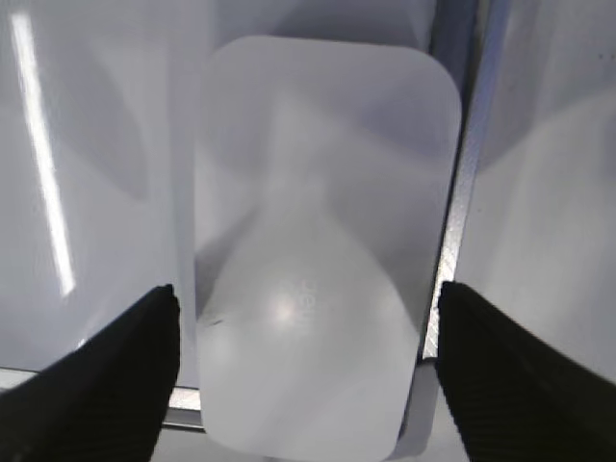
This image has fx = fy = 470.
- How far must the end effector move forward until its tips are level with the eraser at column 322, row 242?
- I'd say 0.008 metres.
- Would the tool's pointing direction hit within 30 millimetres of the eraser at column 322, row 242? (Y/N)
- Y
